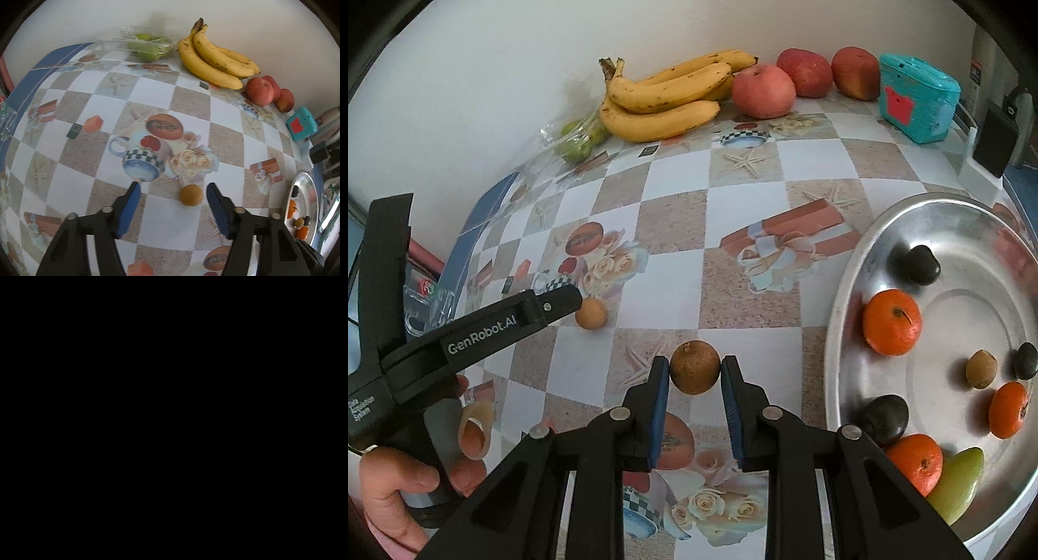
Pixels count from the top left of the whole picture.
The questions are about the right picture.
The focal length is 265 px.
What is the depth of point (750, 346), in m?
0.16
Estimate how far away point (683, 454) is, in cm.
14.3
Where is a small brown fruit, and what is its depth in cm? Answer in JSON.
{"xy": [694, 366], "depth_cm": 11.8}
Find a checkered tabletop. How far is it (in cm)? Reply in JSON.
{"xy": [676, 214], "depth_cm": 22.0}
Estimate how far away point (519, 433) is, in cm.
18.7
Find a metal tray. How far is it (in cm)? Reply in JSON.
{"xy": [848, 301], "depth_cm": 11.7}
